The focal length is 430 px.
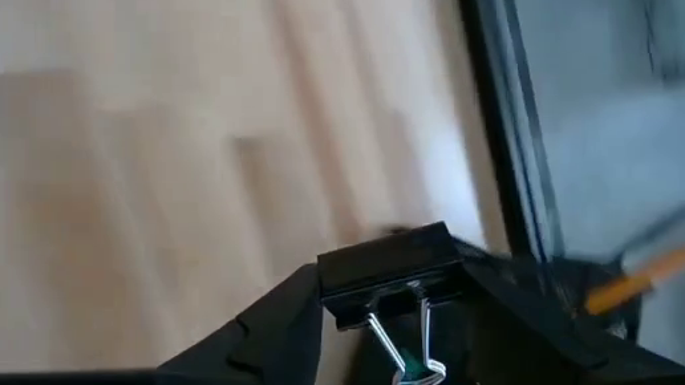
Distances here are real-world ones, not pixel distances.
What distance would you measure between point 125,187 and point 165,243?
0.098 ft

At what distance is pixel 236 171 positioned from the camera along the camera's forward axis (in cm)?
21.8

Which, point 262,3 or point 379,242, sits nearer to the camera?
point 379,242

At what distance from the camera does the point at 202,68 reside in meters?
0.211

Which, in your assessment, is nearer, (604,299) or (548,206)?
(604,299)

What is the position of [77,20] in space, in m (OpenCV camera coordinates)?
(-0.110, -0.071, 0.185)

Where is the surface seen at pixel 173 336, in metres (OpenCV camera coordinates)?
(-0.078, 0.067, 0.199)

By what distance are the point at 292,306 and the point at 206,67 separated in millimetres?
166

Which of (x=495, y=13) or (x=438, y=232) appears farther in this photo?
(x=495, y=13)

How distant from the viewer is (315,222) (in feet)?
0.788

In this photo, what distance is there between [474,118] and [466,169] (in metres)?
0.038

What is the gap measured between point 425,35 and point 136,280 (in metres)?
0.226

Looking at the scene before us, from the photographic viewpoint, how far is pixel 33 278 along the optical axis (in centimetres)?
17.3

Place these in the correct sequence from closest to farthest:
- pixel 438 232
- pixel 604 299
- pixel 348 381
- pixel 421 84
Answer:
pixel 438 232 < pixel 604 299 < pixel 348 381 < pixel 421 84

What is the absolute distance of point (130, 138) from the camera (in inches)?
7.62

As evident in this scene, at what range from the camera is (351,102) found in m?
0.255

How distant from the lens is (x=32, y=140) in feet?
0.574

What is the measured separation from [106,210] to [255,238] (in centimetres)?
6.8

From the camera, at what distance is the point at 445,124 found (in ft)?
0.966

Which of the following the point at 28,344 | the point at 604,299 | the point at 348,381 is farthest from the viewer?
the point at 348,381

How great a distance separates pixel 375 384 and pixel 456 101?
19.2 centimetres

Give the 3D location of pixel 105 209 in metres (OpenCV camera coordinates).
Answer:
(-0.101, 0.007, 0.187)

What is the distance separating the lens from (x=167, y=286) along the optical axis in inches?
7.82
